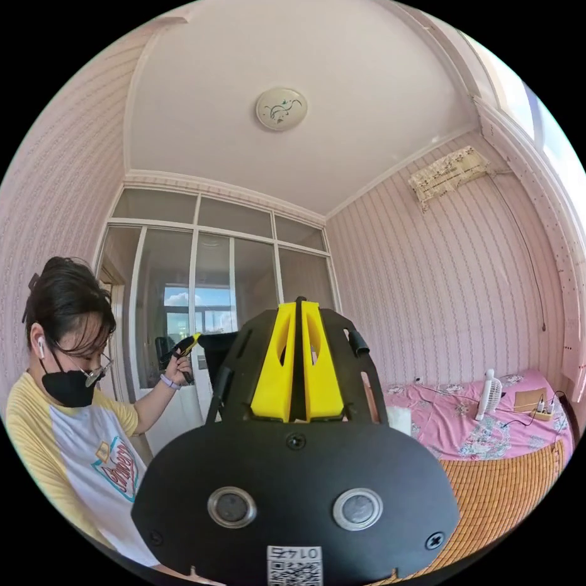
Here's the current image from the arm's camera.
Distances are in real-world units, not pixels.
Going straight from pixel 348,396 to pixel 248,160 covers 94.6 in.
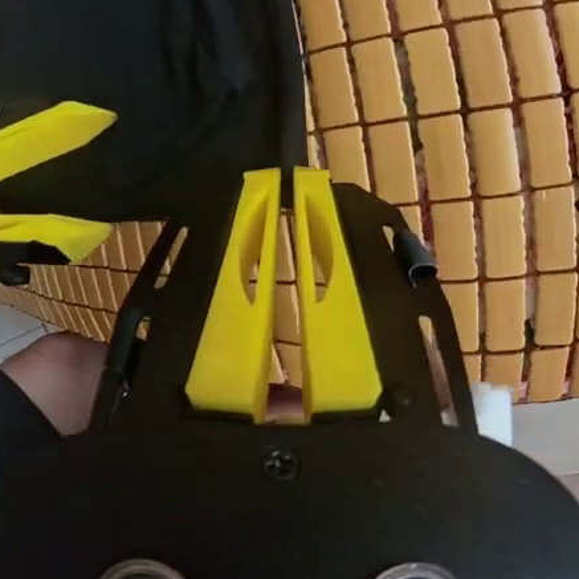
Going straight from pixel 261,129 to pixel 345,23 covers 2.7 in.
